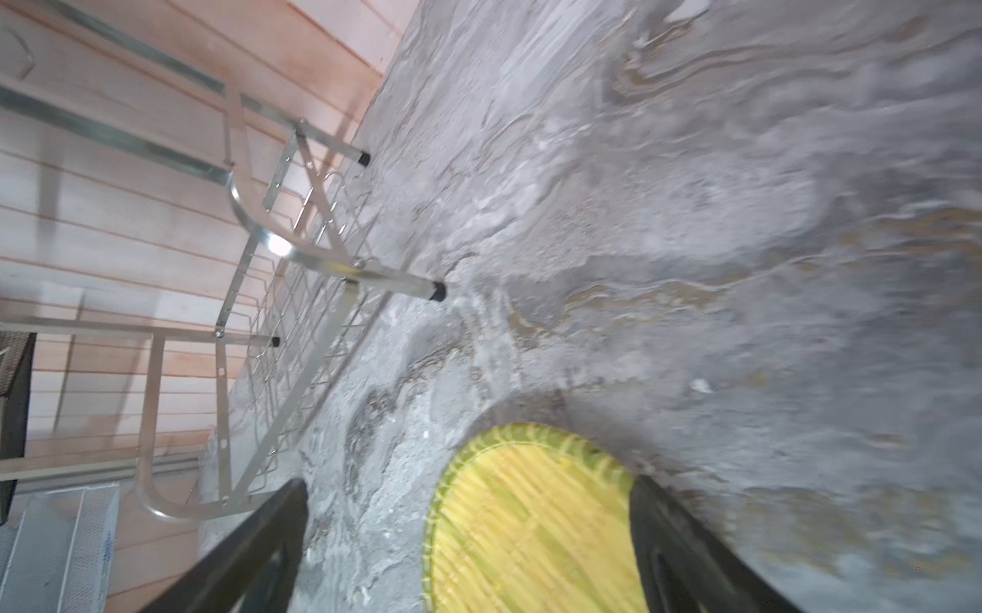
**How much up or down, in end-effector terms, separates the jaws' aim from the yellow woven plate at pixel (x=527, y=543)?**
Down by 126 mm.

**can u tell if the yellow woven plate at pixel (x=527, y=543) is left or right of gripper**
Right.

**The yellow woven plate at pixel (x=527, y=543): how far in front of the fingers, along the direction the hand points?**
62 mm.

